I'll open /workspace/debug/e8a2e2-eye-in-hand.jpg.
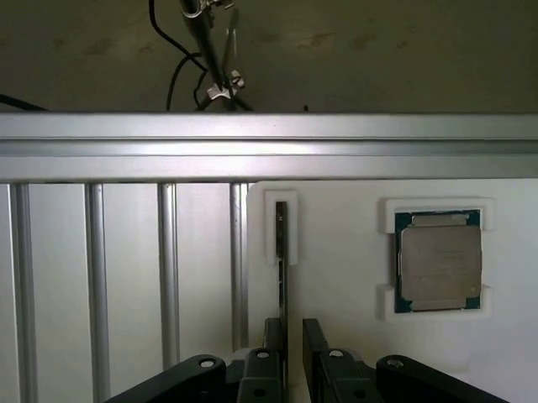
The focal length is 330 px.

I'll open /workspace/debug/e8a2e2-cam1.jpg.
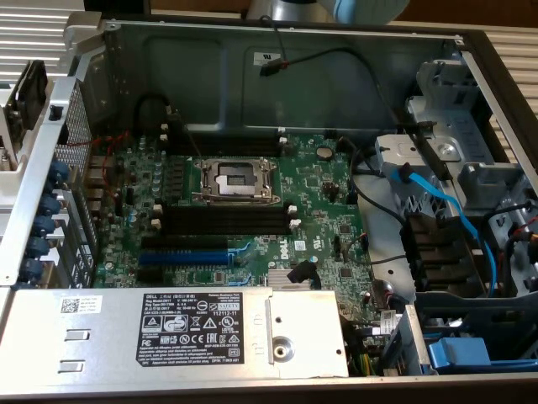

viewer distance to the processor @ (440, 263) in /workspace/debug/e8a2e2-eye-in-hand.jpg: 16.7 cm
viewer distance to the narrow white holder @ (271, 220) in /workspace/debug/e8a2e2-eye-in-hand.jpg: 15.4 cm
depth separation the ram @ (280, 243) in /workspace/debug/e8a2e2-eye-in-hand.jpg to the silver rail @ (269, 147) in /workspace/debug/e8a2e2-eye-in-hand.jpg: 3.1 cm
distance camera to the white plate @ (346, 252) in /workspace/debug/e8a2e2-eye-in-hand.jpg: 17.9 cm
